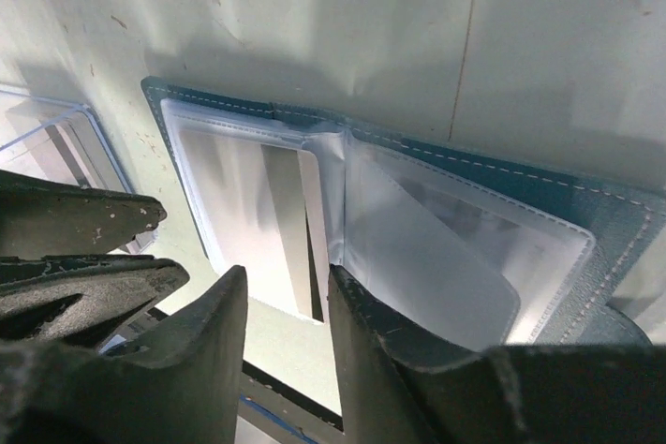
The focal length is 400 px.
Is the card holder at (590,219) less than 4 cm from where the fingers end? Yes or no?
No.
